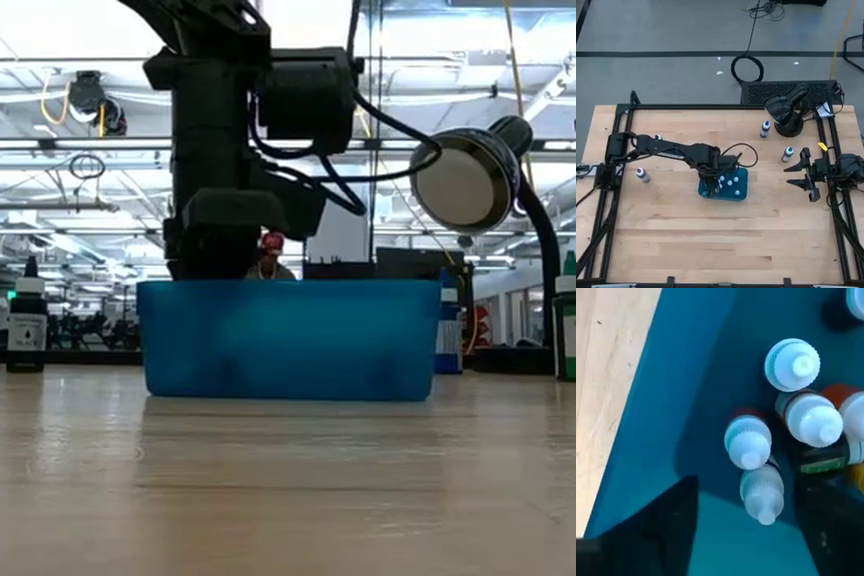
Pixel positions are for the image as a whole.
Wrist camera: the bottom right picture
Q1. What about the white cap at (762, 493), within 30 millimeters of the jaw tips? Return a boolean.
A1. true

